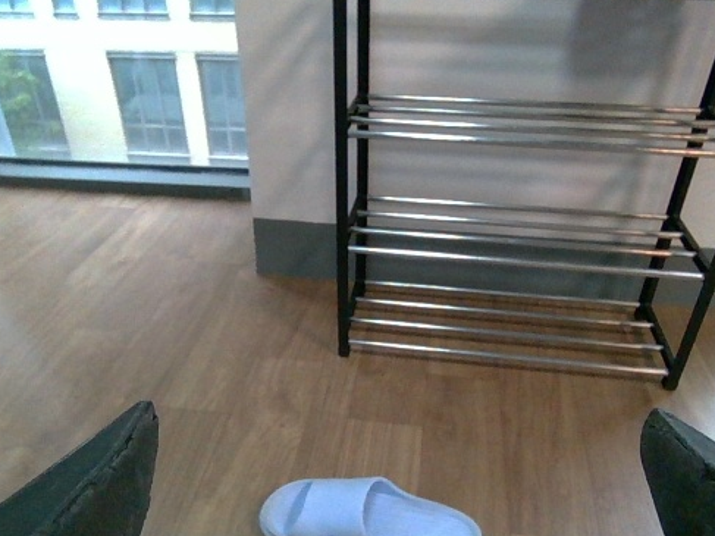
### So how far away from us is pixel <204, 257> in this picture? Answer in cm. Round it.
Roughly 120 cm from the viewpoint.

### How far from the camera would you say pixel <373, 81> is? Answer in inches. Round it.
Maybe 36 in.

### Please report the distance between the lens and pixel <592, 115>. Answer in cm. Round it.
Close to 83 cm.

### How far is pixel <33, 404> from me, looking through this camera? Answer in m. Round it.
Close to 0.82 m.

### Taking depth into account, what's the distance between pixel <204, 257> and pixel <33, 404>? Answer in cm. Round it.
Best guess: 46 cm.

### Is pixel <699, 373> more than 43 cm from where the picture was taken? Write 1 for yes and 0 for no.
1

